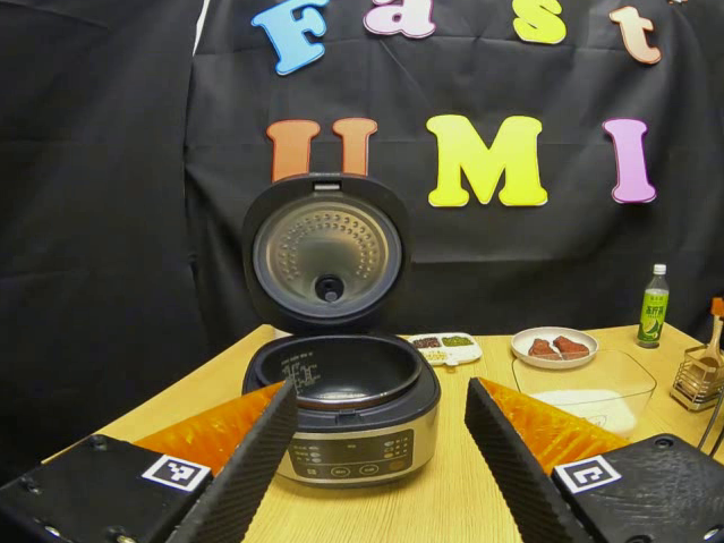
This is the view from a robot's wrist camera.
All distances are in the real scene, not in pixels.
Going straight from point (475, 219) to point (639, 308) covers 576mm.
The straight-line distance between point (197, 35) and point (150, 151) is 495mm.
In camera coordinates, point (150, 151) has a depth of 815mm.
